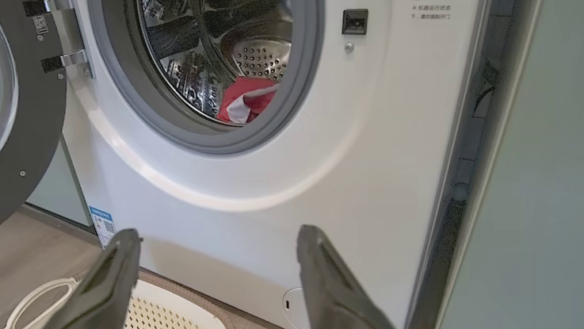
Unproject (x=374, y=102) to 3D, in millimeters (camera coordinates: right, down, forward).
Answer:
(75, -57, 387)

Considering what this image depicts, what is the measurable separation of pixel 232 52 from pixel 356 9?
49.1 centimetres

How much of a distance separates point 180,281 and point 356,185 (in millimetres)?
424

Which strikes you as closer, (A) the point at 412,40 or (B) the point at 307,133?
(A) the point at 412,40

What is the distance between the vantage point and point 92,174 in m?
0.65

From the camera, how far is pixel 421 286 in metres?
0.48

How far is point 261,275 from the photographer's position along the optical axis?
578 millimetres

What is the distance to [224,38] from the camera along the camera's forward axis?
0.80 metres

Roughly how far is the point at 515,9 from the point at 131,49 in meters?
0.46

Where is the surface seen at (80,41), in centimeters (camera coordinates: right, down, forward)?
(-30.9, -18.2, 52.3)

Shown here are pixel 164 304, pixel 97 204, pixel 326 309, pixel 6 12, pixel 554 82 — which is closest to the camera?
pixel 326 309

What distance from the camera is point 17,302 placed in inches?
26.31

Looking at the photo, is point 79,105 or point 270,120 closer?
point 270,120

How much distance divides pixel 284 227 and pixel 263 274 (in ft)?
0.36

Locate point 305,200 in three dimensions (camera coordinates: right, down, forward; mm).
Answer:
(15, 45, 476)

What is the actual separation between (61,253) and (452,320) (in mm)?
778

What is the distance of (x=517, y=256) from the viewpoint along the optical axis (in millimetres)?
412

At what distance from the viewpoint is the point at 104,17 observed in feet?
1.61

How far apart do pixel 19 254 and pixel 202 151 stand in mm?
612

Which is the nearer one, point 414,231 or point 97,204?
point 414,231

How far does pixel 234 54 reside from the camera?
817 mm

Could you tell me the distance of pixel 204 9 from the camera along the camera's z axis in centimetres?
77.5

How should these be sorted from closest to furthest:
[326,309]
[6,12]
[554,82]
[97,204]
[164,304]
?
1. [326,309]
2. [554,82]
3. [6,12]
4. [164,304]
5. [97,204]
